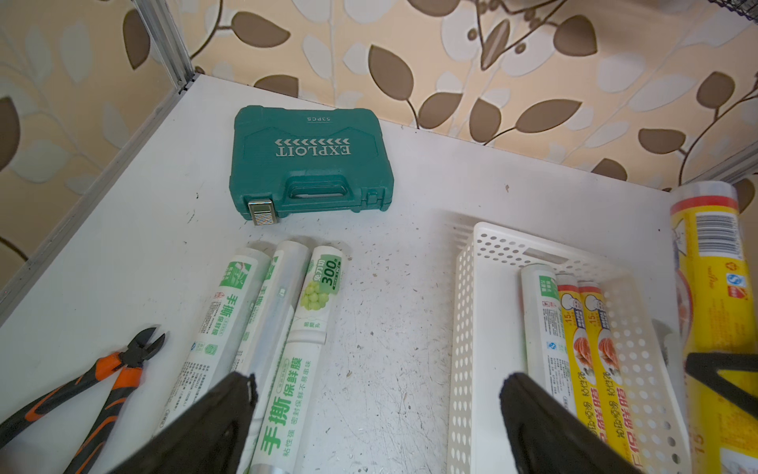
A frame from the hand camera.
After a 20 inches push forward along its pointing axis, is the end effector still shy of the green tool case located at (309, 158)?

No

